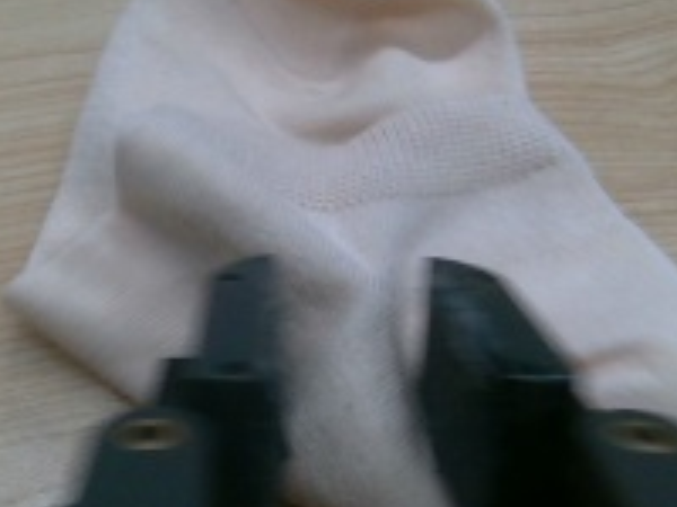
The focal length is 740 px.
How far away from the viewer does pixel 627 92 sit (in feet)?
0.507

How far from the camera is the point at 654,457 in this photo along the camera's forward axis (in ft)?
0.220

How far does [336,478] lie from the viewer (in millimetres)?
84

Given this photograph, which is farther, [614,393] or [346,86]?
[346,86]

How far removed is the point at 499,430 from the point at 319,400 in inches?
0.93

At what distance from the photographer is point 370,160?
11.6 centimetres

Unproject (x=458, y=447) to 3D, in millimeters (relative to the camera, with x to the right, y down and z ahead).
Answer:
(13, 21, 80)

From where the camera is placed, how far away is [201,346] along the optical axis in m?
0.075

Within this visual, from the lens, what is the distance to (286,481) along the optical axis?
0.085 meters

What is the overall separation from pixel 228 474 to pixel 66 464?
4.4 cm

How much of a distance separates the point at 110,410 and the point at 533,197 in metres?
0.070

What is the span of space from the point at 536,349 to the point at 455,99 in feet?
0.216

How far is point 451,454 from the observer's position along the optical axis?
0.270 feet

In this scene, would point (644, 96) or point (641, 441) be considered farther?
point (644, 96)

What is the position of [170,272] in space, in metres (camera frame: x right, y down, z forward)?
(-0.022, 0.002, 0.094)

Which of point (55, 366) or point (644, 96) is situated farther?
point (644, 96)

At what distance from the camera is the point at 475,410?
0.076m

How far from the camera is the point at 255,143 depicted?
111mm

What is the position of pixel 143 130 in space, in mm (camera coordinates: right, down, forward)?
(-25, -16, 93)

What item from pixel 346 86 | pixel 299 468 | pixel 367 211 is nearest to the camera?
pixel 299 468

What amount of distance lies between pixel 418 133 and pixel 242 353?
0.064 meters

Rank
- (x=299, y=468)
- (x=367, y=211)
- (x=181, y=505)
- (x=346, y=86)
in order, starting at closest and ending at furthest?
(x=181, y=505) < (x=299, y=468) < (x=367, y=211) < (x=346, y=86)

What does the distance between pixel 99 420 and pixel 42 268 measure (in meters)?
0.025
